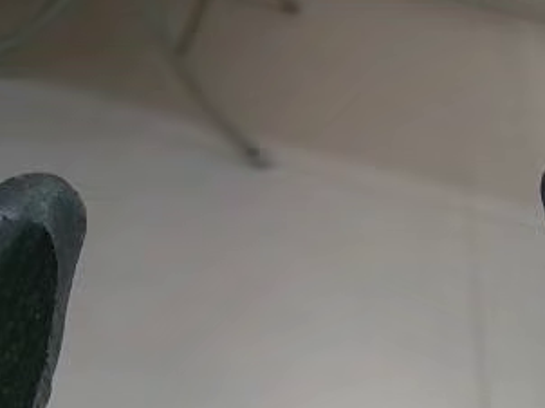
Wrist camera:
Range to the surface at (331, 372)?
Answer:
It's 0.96 m away.
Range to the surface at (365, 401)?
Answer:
It's 0.95 m away.
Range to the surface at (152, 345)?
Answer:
It's 0.94 m away.
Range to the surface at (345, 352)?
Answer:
It's 0.98 m away.
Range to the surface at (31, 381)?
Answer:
It's 0.08 m away.
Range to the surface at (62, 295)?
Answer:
It's 0.09 m away.
